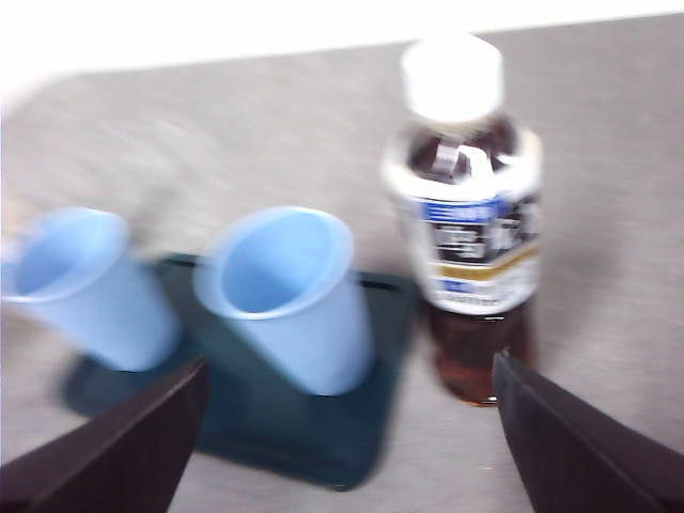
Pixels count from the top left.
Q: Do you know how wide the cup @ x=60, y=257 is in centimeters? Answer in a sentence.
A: From the image, the width of the cup @ x=60, y=257 is estimated at 7.7 cm.
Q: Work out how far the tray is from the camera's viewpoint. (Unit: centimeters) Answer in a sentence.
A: The tray has a depth from the camera of 30.7 cm.
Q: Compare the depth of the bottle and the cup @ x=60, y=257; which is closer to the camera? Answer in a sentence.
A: From the camera's viewpoint, the closer of the bottle and the cup @ x=60, y=257 is the bottle.
